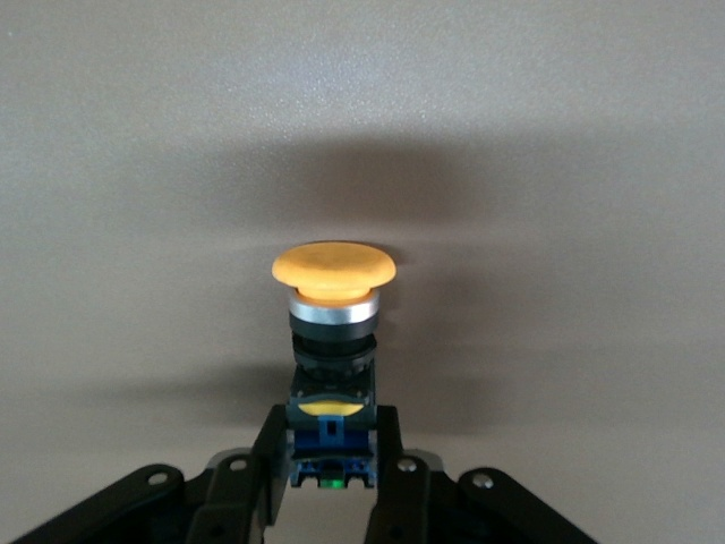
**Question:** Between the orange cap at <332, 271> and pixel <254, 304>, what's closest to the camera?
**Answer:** Between pixel <254, 304> and the orange cap at <332, 271>, the nearer to the camera turns out to be the orange cap at <332, 271>.

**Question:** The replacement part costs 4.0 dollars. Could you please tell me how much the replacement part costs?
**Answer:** The replacement part costs 4.0 dollars.

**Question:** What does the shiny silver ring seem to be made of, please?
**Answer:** It seems to be made of metal.

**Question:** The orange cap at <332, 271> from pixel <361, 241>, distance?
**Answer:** A string stretched from the orange cap at <332, 271> to pixel <361, 241> would measure 30 mm.

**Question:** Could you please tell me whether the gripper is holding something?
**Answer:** Yes, the gripper is holding an object between its fingers.

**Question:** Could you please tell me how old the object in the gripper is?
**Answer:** Sorry, the photo can't show its age.

